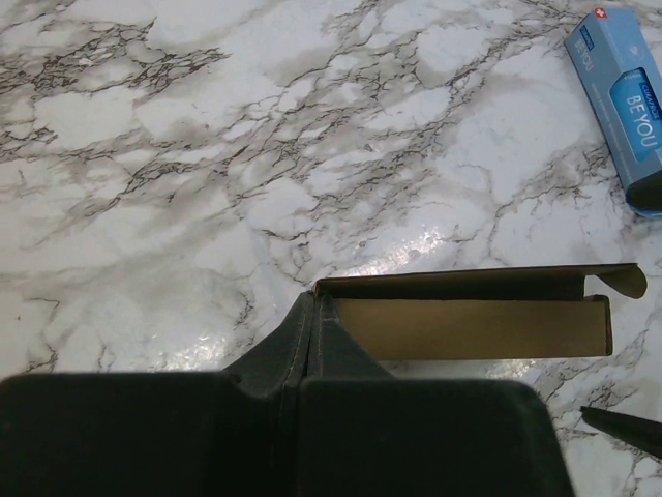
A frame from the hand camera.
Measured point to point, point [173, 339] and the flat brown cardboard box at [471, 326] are six inches apart.
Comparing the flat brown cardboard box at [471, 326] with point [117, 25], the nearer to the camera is the flat brown cardboard box at [471, 326].
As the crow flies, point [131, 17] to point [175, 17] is one inch.
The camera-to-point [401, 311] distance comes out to six inches.
